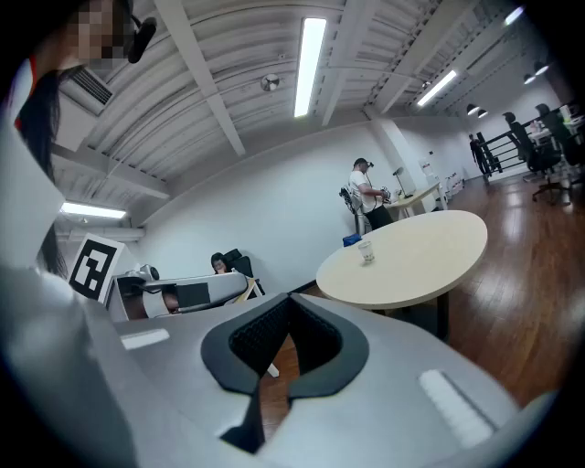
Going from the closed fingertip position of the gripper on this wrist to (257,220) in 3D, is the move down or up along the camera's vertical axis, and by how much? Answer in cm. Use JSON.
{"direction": "up", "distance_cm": 20.9}

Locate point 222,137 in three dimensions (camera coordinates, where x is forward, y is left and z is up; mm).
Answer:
(1833, 1180, 1511)

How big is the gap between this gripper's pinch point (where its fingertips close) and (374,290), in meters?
0.454

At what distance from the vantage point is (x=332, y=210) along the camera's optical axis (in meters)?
2.293

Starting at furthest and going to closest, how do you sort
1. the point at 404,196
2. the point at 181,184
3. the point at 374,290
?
the point at 181,184
the point at 404,196
the point at 374,290

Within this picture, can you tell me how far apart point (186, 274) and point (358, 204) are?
317.5 centimetres

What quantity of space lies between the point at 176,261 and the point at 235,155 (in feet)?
7.441

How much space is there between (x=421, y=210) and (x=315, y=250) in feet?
7.958

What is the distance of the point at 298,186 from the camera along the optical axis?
7.427 ft

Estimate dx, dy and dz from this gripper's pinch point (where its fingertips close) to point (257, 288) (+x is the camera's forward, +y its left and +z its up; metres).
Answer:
(1.420, 0.441, -0.641)

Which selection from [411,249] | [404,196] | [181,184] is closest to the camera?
[411,249]

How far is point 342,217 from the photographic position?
90.61 inches

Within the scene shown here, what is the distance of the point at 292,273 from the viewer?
88.16 inches

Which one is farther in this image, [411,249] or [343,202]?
[343,202]

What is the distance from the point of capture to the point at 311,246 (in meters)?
2.266

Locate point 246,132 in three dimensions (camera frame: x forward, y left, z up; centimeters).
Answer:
(201.0, 84.2, 168.4)

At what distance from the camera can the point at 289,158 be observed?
2.258m

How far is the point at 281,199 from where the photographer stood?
2244mm

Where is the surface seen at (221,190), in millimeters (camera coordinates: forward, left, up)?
(2178, 1280, 692)

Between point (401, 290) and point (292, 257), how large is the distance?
195.5 cm

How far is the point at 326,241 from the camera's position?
7.486 ft

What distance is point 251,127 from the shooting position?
6.370ft

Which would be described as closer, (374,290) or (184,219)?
(374,290)

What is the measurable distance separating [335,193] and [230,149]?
2058 millimetres

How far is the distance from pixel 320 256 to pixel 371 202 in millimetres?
1172

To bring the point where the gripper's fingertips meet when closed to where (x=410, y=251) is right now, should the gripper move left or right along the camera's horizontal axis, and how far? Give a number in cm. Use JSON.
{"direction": "right", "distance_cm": 52.9}
